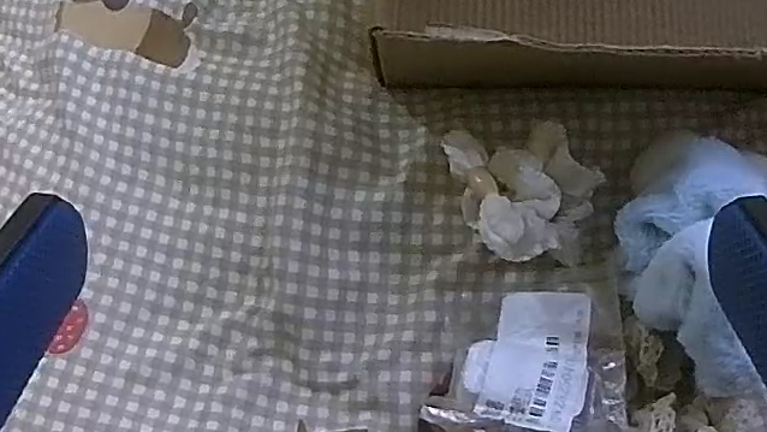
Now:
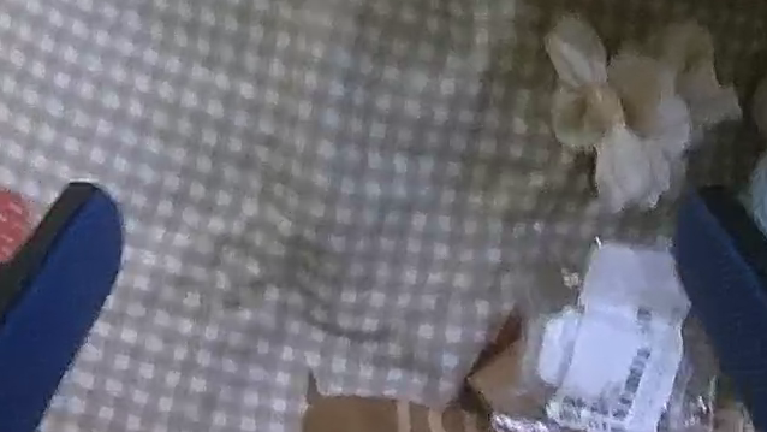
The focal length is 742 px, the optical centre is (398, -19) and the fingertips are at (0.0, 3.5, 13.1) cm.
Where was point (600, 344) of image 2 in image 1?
[511, 361]
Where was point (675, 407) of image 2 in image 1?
[590, 408]
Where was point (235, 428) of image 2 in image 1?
out of view
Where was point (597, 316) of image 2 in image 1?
[509, 345]
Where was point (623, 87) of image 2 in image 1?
[495, 170]
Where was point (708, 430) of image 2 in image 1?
[623, 426]
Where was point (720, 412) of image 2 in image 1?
[636, 411]
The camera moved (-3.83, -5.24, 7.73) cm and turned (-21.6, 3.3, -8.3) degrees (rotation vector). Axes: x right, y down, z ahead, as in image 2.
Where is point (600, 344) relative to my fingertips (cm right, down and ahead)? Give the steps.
Same point in image 1: (511, 361)
Lens distortion: noticeable, but triangulation still works here
Corrected for the turn = (511, 361) rotated by (21.6, -3.3, 8.3) degrees = (427, 60)
Disparity in y = 60 - 344 = -284 px
Pixels from centre = 60 - (-19) = 79 px
Depth = (focal length * move down - pixels from centre * move ahead) / disparity = (742 * (-5.24) - 79 * 7.73) / (-284) = (-3888.08 - 610.67) / (-284) = -4498.75 / (-284) = 15.8 cm
Right of the camera ~ 4.9 cm
Down from the camera ~ 8.7 cm
Offset = (right, down, depth) - fingertips = (4.9, 8.7, 15.8) - (0.0, 3.5, 13.1) = (4.9, 5.2, 2.7) cm
Would closing now pinch that exact spot? no
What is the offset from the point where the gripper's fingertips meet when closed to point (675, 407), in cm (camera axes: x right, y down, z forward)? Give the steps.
Same point in image 1: (590, 408)
Lens distortion: noticeable, but triangulation still works here
Corrected for the turn = (590, 408) rotated by (21.6, -3.3, 8.3) degrees = (487, 104)
Disparity in y = 104 - 407 = -303 px
Pixels from centre = 104 - (-19) = 123 px
Depth = (focal length * move down - pixels from centre * move ahead) / disparity = (742 * (-5.24) - 123 * 7.73) / (-303) = (-3888.08 - 950.79) / (-303) = -4838.87 / (-303) = 16.0 cm
Right of the camera ~ 7.2 cm
Down from the camera ~ 11.1 cm
Offset = (right, down, depth) - fingertips = (7.2, 11.1, 16.0) - (0.0, 3.5, 13.1) = (7.2, 7.6, 2.9) cm
Would closing now pinch that exact spot? no
